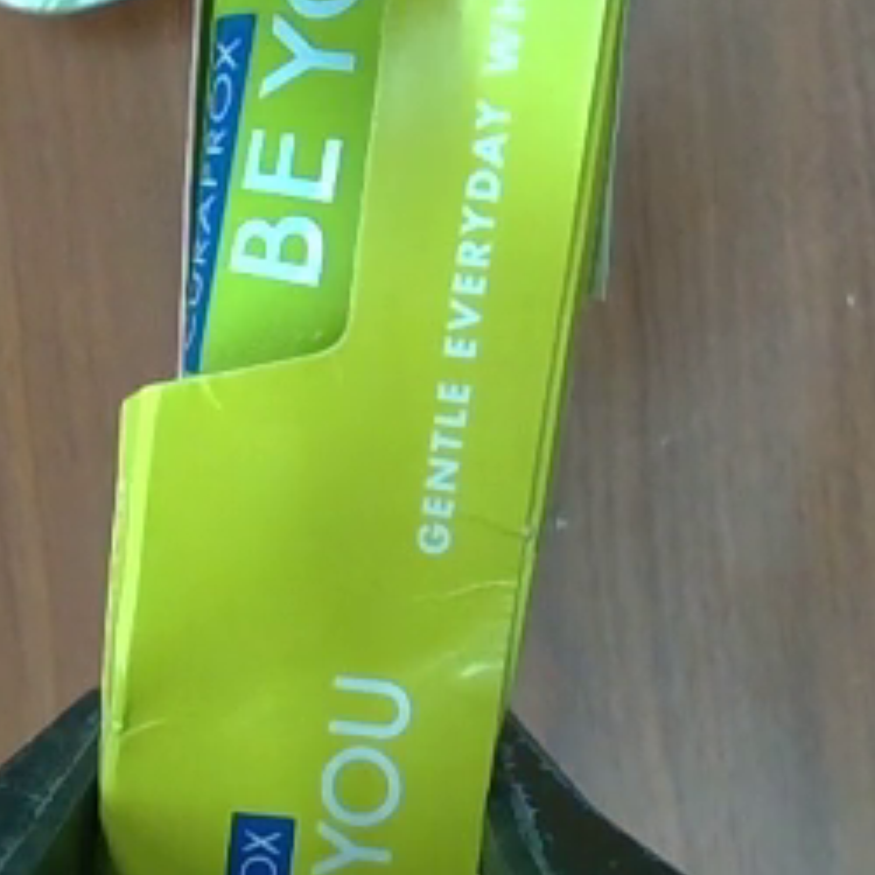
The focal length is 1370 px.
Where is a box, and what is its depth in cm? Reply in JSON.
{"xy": [351, 344], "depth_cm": 10.6}
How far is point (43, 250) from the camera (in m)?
0.370
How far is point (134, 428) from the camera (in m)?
0.109
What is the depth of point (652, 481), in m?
0.301
